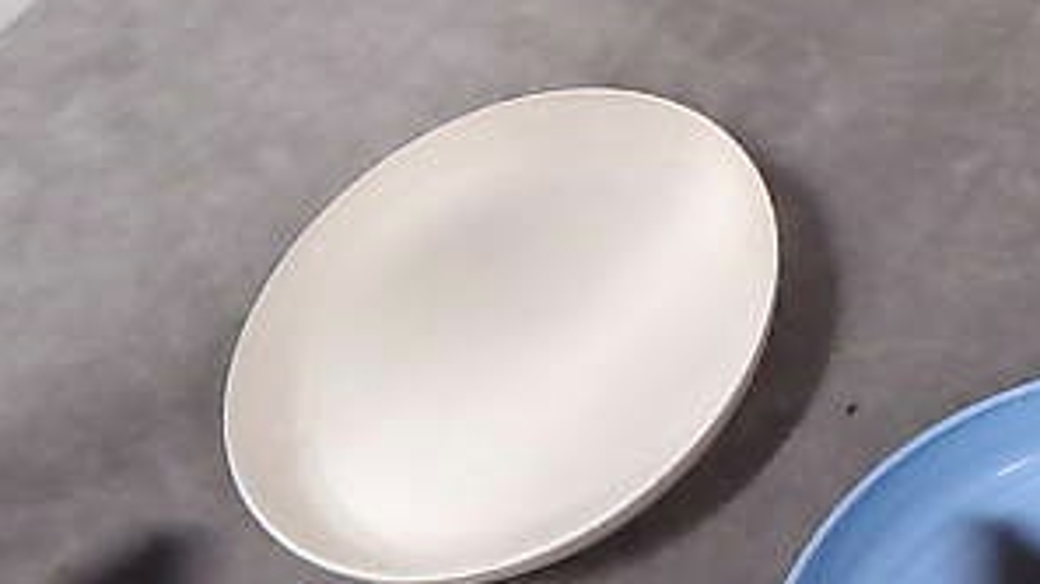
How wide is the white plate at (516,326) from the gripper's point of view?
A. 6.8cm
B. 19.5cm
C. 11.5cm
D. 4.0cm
B
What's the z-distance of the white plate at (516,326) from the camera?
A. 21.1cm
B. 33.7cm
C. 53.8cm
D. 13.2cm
C
